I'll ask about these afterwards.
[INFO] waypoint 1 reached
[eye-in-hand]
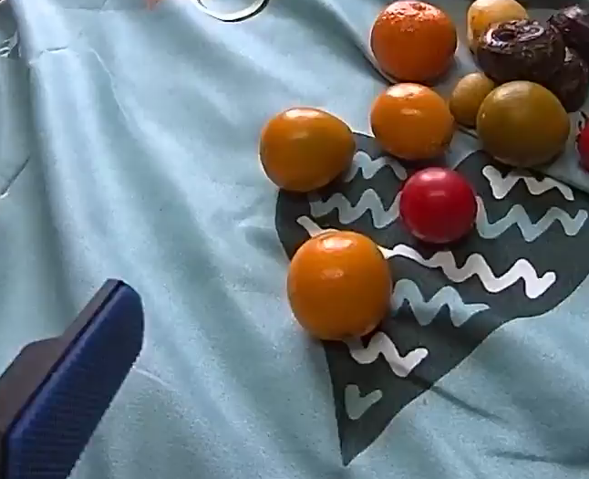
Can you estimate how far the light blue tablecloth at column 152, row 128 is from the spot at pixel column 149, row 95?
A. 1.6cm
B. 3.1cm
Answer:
B
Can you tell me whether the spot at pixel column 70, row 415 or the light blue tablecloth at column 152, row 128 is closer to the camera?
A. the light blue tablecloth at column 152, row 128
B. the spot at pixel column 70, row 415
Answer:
B
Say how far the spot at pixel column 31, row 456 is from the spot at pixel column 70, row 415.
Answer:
1.4cm
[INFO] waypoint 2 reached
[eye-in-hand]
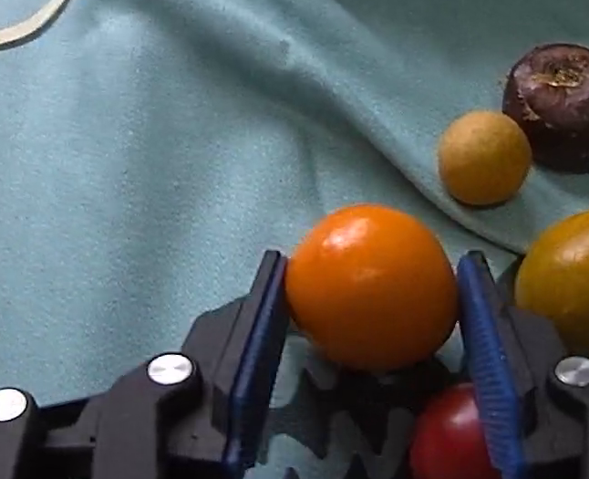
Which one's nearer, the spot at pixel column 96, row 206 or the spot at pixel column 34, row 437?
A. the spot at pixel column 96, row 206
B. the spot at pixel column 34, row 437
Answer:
B
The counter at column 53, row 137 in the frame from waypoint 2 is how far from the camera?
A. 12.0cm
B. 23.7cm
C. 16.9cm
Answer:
C
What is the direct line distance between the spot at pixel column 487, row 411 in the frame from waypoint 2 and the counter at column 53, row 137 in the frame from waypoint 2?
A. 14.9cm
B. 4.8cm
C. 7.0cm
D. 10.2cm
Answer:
A
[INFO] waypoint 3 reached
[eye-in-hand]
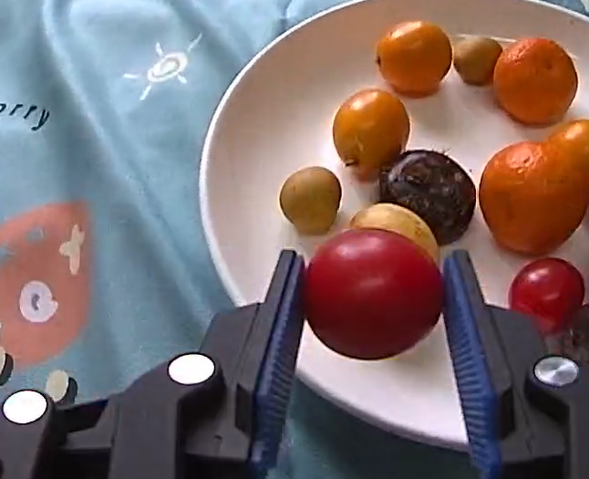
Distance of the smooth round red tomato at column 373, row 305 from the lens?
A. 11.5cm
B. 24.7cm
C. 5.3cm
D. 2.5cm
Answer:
A
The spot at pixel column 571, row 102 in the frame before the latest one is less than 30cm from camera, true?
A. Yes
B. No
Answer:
A
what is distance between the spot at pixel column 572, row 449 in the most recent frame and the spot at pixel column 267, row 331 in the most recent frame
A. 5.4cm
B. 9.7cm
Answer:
A
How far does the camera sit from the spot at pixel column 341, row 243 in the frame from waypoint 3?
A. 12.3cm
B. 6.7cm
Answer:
A
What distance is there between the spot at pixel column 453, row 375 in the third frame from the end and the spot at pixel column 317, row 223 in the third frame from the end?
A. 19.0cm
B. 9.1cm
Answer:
B
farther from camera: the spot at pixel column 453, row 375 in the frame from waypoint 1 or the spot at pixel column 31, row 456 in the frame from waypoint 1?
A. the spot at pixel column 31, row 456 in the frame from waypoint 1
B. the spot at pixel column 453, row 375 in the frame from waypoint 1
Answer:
B
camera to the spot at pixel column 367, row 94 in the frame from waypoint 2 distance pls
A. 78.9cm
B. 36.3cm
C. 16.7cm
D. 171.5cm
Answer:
C
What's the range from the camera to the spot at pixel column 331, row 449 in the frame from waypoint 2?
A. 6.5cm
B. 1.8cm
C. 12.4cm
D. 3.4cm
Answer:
C
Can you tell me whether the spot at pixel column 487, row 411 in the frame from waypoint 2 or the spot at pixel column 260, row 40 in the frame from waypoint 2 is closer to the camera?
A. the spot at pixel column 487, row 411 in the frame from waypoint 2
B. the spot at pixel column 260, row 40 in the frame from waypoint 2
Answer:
A
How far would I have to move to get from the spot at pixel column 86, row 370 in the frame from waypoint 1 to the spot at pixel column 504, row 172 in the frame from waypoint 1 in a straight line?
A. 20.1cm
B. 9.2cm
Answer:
A
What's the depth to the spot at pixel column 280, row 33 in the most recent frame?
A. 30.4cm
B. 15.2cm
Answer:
A
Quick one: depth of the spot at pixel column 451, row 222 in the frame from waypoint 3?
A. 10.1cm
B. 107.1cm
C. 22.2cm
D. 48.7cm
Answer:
C
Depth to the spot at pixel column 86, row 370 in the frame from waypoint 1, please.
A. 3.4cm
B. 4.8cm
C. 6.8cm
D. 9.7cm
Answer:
D
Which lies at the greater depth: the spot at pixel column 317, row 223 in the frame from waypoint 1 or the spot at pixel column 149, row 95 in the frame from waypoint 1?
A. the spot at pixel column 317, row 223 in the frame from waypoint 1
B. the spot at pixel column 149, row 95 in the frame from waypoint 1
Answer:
B
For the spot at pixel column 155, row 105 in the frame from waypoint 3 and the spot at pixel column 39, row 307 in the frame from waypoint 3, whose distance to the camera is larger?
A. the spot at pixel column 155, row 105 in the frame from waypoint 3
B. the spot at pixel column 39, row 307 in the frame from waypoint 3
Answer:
A
